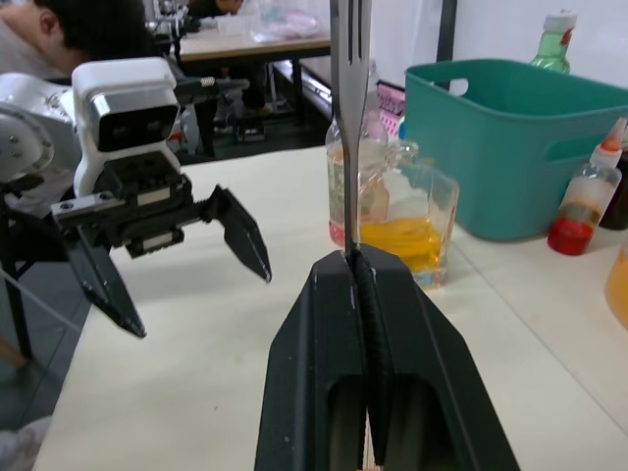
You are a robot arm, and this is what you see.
The point at (x=225, y=190) or the point at (x=515, y=288): which one is farther away from the camera? Answer in a sentence.
In this photo, of the point at (x=225, y=190) and the point at (x=515, y=288), the more distant one is the point at (x=515, y=288).

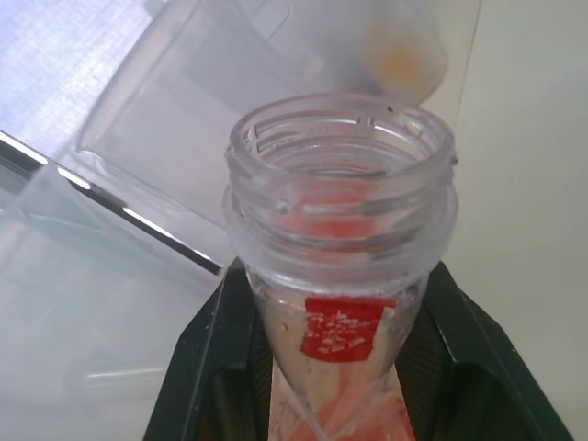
The point at (x=166, y=21) or the point at (x=300, y=341): which one is farther away from the camera? Answer in a sentence.
In this photo, of the point at (x=166, y=21) and the point at (x=300, y=341), the more distant one is the point at (x=166, y=21).

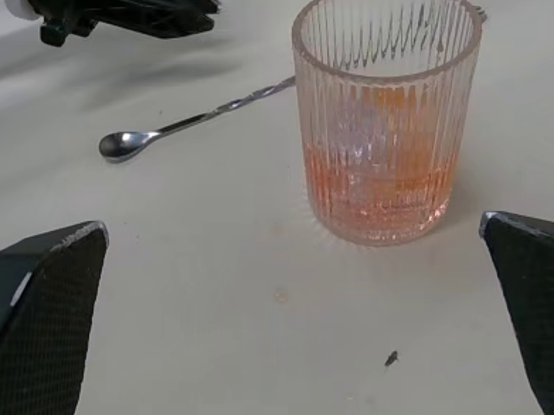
The point at (x=55, y=53) or the point at (x=541, y=281): which one is farther away from the camera? Answer in a sentence.
In this photo, of the point at (x=55, y=53) and the point at (x=541, y=281), the more distant one is the point at (x=55, y=53).

